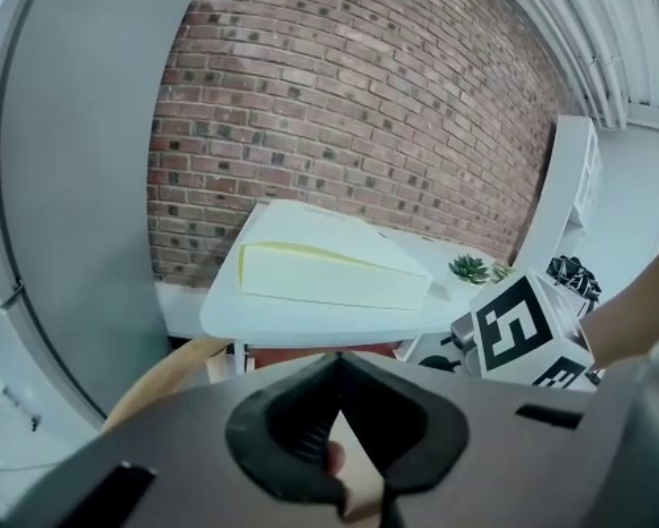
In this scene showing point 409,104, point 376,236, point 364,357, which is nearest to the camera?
point 364,357

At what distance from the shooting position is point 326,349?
33.6cm

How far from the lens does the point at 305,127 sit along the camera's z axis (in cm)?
61.0

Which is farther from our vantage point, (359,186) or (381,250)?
(359,186)

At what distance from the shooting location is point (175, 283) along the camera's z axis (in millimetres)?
749

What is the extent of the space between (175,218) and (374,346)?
79.1cm

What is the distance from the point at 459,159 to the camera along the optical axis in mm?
793

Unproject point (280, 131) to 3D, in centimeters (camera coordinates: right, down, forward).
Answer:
(-17.3, -45.5, 59.8)

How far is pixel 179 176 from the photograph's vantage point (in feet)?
1.895

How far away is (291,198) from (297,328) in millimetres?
617

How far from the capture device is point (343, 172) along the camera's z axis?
71.6cm

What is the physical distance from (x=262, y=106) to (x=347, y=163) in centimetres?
36.4

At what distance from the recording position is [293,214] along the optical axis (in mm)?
340

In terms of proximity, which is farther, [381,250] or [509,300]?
[381,250]

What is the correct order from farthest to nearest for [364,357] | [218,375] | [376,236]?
[376,236] → [218,375] → [364,357]

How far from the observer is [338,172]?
2.336 feet

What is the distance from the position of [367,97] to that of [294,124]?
295mm

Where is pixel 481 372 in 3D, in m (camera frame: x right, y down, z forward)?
(0.105, 0.077, 0.109)

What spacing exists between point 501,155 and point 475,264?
3.629ft

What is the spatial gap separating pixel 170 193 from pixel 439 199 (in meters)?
1.156

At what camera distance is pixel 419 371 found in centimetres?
7.7

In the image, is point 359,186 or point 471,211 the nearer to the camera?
point 359,186

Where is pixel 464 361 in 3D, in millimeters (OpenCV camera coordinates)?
(122, 89, 151)
